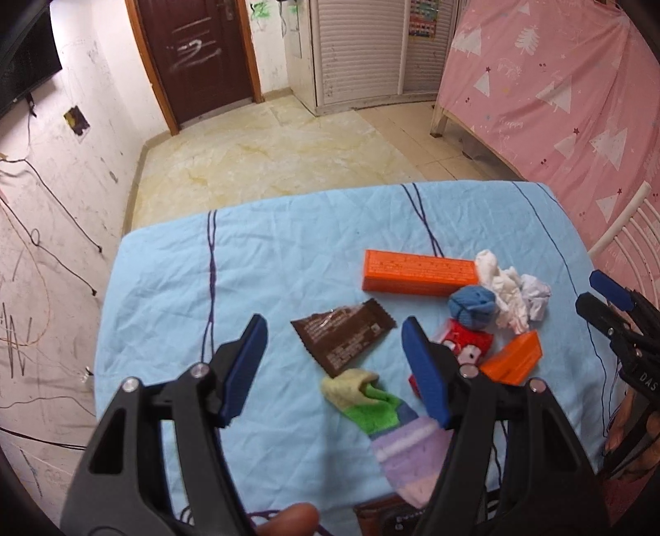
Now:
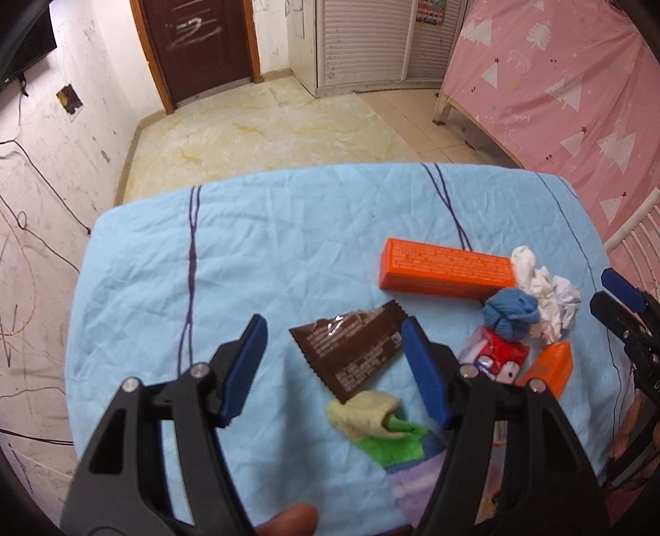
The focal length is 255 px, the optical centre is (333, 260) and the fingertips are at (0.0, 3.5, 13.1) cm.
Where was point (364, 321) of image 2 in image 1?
[348, 315]
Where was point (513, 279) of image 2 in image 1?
[476, 278]
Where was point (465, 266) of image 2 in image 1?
[431, 269]
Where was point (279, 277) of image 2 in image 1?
[282, 283]
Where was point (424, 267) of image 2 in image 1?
[395, 271]
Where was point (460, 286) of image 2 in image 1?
[429, 286]
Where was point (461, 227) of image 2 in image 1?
[434, 237]
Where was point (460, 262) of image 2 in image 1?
[426, 266]
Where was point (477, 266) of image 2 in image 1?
[442, 269]
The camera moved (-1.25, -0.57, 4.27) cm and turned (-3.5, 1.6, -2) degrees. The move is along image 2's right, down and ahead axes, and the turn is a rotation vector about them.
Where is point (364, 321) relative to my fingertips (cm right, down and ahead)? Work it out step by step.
In image 1: (348, 315)
Lens distortion: small
Corrected for the turn = (348, 315) rotated by (3.5, -1.6, 2) degrees = (339, 299)
Parallax in x = 339 − 364 = -25 px
Pixels from centre = 339 − 333 = 6 px
Depth = (focal length × move right − pixels from centre × move ahead) ÷ parallax = (255 × (-1.25) − 6 × 4.27) ÷ (-25) = (-318.75 − 25.62) ÷ (-25) = -344.37 ÷ (-25) = 13.8 cm
Right of the camera = (x − centre x) × depth ÷ focal length = (364 − 333) × 13.8 ÷ 255 = 1.7 cm
Down from the camera = (y − centre y) × depth ÷ focal length = (321 − 260) × 13.8 ÷ 255 = 3.3 cm
From the fingertips = (right, down, depth) − fingertips = (1.7, 3.3, 13.8) − (0.0, 3.5, 13.1) = (1.7, -0.2, 0.7) cm
If I closed now, would that point be between the fingertips? maybe
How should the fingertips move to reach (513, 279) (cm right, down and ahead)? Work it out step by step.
In image 1: (476, 278)
Lens distortion: too large to triangulate
Depth by eye ≈ 13.6 cm
Right of the camera ≈ 11.7 cm
Down from the camera ≈ 1.2 cm
From the fingertips = (right, down, depth) − fingertips = (11.7, 1.2, 13.6) − (0.0, 3.5, 13.1) = (11.7, -2.3, 0.5) cm
If I closed now, would that point be between the fingertips? no
